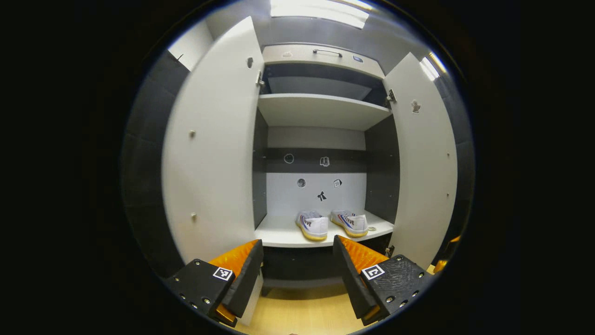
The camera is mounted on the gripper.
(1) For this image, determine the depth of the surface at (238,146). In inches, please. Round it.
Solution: 12 in.
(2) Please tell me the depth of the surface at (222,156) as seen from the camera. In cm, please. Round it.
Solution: 24 cm.
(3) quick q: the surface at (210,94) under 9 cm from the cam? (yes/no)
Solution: No.
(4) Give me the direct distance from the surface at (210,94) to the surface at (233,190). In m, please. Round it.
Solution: 0.21 m.
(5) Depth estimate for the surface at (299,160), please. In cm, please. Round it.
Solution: 63 cm.
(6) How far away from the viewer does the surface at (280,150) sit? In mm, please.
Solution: 616 mm.
